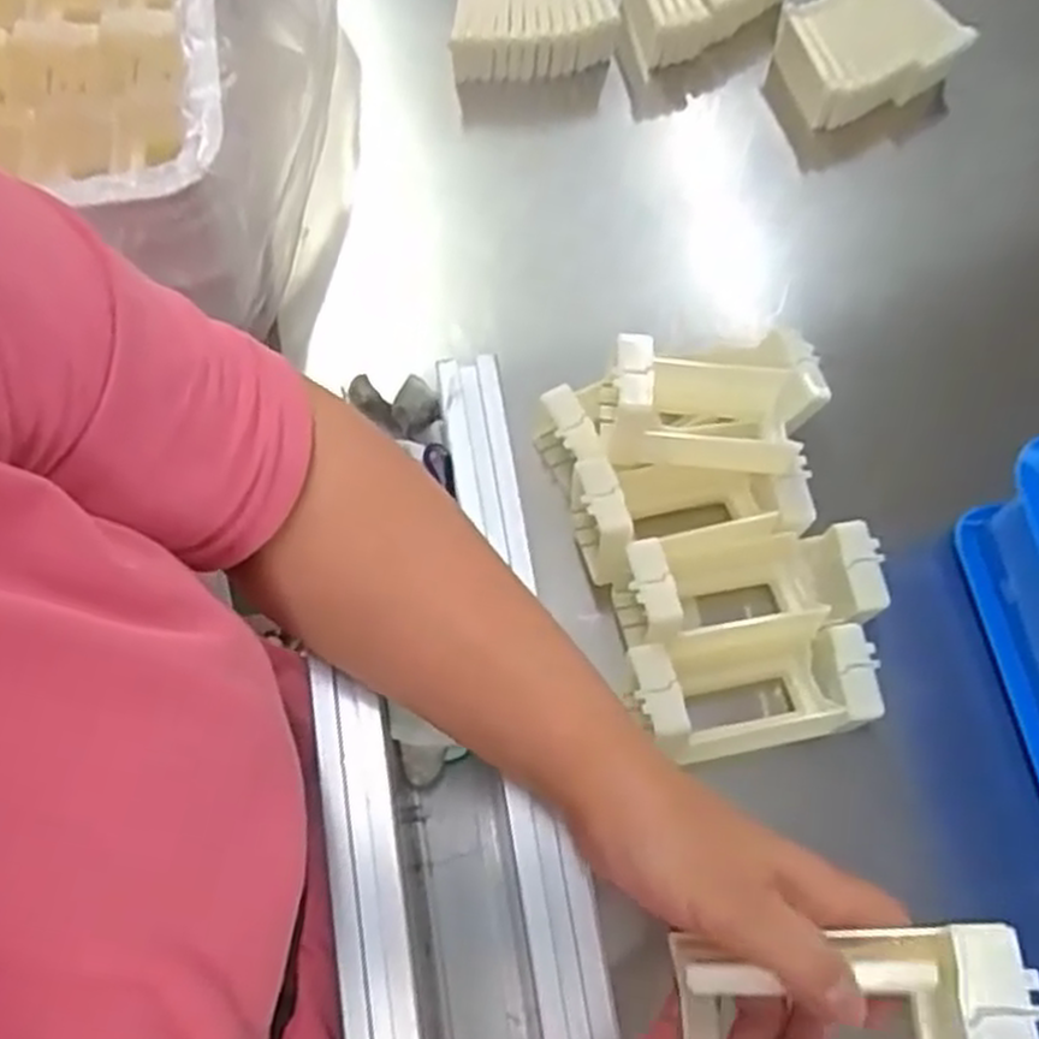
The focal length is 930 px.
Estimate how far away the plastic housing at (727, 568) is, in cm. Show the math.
Endpoints: (609, 593), (881, 566)
Real size ≈ 14.7 cm
Apparent size = √((881 − 609)² + (593 − 566)²) = 273 px
Depth = focal length × real size ÷ apparent size = 930 × 14.7 ÷ 273 = 50.1 cm
